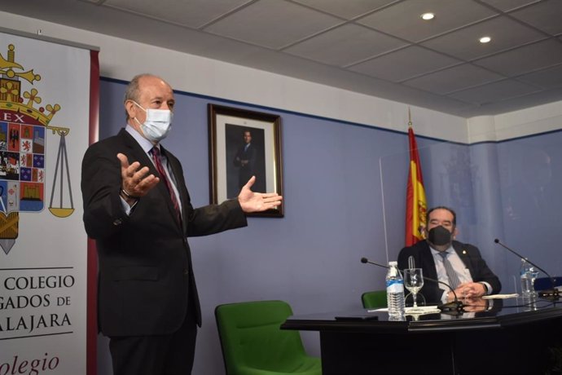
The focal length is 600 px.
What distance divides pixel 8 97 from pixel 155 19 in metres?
1.02

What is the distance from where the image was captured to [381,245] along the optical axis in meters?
5.60

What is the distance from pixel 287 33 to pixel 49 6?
1.52m

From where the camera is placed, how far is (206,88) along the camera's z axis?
445 centimetres

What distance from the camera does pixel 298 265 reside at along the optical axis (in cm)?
484

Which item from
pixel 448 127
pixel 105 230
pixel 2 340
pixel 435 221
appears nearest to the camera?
pixel 105 230

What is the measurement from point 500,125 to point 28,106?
204 inches

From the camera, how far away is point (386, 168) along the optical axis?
18.6 ft

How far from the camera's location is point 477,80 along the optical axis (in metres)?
5.41

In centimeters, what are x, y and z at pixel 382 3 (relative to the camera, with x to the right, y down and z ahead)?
(63, -113, 372)

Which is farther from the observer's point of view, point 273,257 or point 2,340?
point 273,257

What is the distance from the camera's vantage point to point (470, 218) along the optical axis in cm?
438

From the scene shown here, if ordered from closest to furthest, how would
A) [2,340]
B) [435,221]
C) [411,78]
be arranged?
[2,340] < [435,221] < [411,78]

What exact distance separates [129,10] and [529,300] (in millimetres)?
2804

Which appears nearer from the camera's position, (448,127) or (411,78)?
(411,78)

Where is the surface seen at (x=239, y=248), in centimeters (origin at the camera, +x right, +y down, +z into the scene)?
(-31, 45, 445)

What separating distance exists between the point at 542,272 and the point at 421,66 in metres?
1.92

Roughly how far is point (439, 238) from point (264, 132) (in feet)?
5.34

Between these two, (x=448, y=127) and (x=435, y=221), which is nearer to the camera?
(x=435, y=221)

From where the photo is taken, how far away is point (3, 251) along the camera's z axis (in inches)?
125

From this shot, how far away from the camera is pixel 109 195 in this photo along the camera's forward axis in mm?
1939

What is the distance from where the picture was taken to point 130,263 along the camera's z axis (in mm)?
2096

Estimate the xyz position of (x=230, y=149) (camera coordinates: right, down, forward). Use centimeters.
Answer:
(-38, -28, 451)
